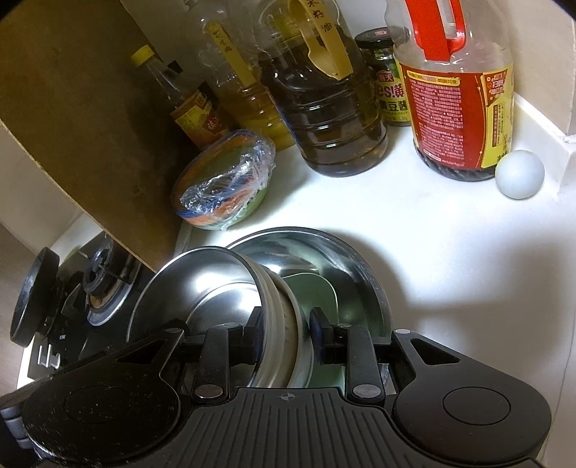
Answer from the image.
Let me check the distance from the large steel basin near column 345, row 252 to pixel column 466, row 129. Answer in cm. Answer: About 14.7 cm
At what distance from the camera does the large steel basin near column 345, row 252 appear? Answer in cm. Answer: About 20.2 cm
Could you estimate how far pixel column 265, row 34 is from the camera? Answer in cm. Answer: About 18.2 cm
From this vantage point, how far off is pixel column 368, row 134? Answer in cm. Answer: About 26.1 cm
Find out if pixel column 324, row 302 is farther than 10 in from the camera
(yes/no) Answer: No
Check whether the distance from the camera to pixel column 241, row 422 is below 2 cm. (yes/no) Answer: No
